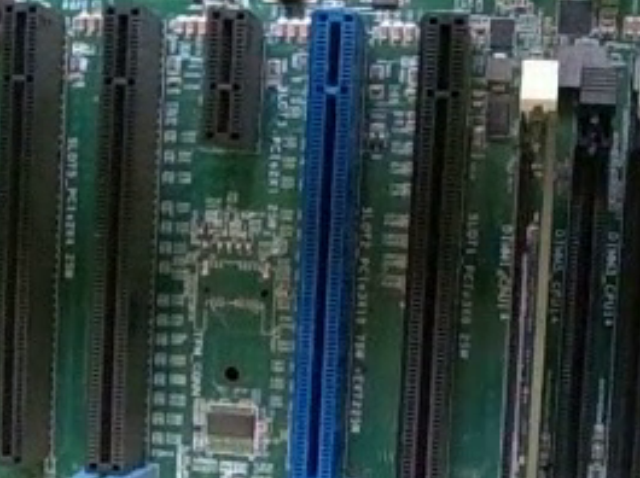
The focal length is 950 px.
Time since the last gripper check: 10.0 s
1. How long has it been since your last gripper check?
It has been 10.0 s since my last gripper check.
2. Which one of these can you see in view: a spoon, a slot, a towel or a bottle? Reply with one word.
Slot
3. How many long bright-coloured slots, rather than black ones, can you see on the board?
There is one.
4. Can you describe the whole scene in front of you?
I see a close-up of a green circuit board with several long slots running up and down it. Most of the slots are dark, and one stands out in a vivid colour near the middle. Small electronic parts and white printed labels fill the gaps, with memory slots on the right.
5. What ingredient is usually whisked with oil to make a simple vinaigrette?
Vinegar
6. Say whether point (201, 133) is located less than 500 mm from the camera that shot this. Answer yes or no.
yes
